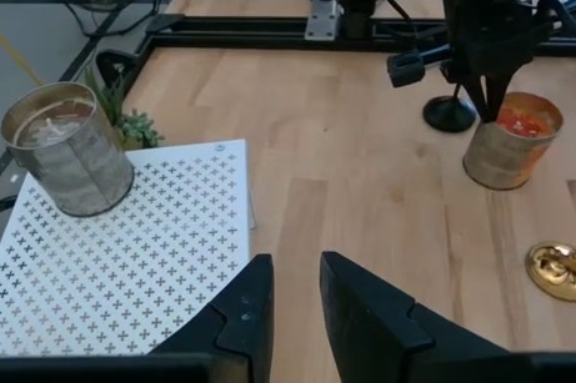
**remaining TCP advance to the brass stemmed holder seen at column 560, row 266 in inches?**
10.6 inches

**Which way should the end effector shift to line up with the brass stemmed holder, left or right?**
right

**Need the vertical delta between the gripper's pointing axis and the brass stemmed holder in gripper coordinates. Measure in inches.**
6.1 inches down

